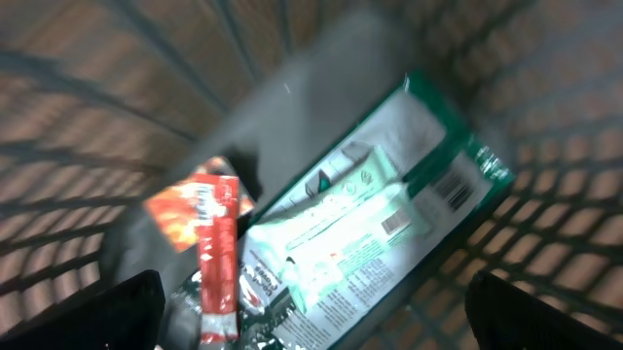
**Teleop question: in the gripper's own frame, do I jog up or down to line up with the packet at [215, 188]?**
Down.

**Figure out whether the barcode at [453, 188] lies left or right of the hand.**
Right.

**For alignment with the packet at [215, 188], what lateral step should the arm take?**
7.7 cm left.

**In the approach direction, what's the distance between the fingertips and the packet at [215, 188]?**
14.8 cm.

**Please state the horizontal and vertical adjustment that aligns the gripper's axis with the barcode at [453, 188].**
12.9 cm right, 6.7 cm down.

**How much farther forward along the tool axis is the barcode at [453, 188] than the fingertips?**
18.6 cm.

